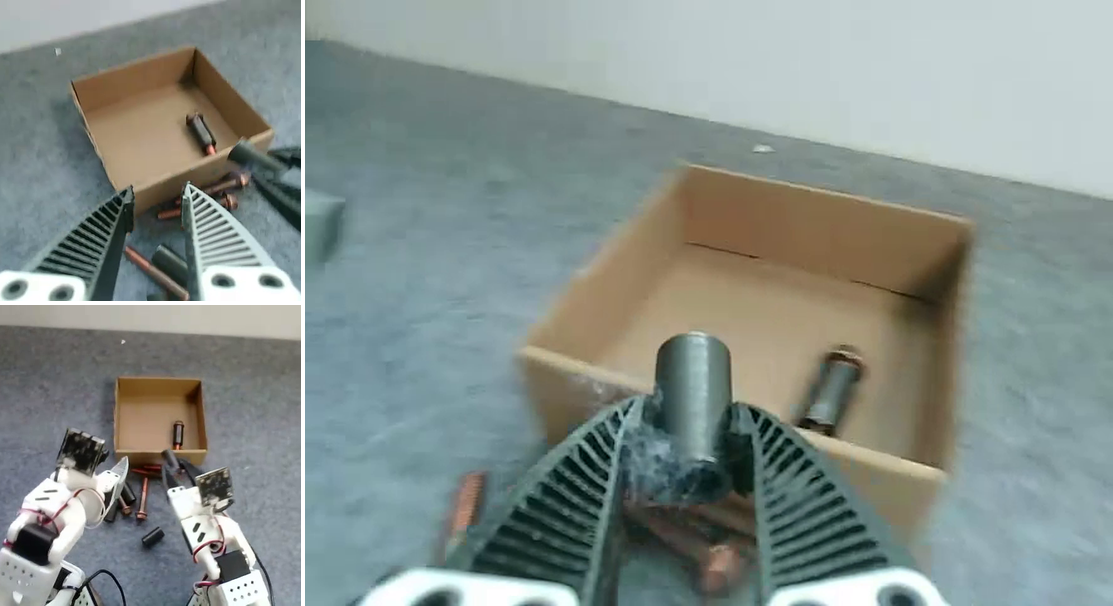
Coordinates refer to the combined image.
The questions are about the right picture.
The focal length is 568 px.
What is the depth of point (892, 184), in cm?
40.7
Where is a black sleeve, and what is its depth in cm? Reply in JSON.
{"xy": [693, 369], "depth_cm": 12.1}
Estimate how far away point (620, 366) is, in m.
0.27
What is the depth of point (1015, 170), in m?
0.41
